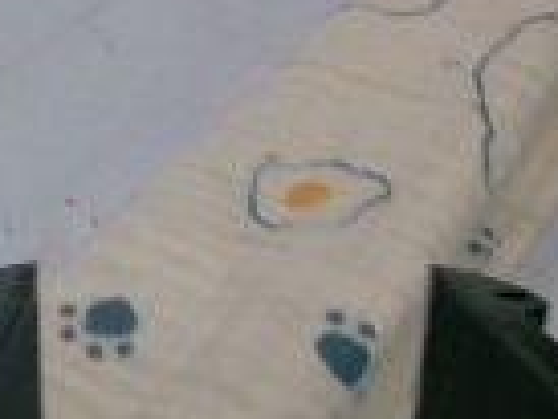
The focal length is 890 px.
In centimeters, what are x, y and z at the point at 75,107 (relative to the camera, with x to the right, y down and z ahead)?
(-5.5, -2.7, 23.5)

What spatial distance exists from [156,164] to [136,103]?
0.080 ft

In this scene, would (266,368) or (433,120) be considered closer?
(266,368)

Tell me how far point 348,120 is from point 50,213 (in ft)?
0.243

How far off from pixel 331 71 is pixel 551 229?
2.72 inches

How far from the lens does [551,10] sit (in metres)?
0.260

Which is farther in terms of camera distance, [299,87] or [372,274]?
[299,87]

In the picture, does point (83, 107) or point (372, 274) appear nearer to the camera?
point (372, 274)

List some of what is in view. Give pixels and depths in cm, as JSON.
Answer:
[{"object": "cloth", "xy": [303, 274], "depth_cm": 18.0}]

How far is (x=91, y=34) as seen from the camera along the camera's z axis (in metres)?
0.259

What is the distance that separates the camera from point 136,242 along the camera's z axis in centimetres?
18.1

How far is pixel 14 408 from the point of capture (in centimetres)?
8.3

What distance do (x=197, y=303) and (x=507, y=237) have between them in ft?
0.292

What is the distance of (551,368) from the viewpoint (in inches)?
3.28

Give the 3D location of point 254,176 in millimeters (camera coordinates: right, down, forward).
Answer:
(-6, -7, 200)

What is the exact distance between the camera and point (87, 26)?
0.857 feet

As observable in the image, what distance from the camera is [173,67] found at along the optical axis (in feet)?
0.838

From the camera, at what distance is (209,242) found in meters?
0.184
